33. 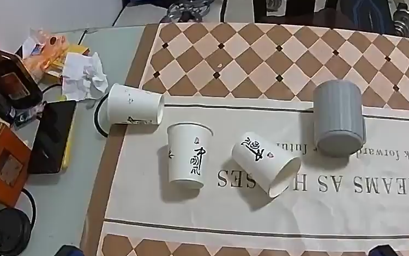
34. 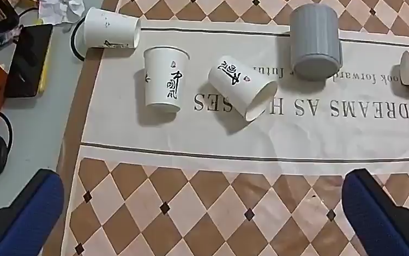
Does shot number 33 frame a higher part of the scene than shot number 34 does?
yes
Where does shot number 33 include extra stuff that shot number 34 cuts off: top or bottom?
top
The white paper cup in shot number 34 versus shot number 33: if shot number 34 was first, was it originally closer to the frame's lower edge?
no
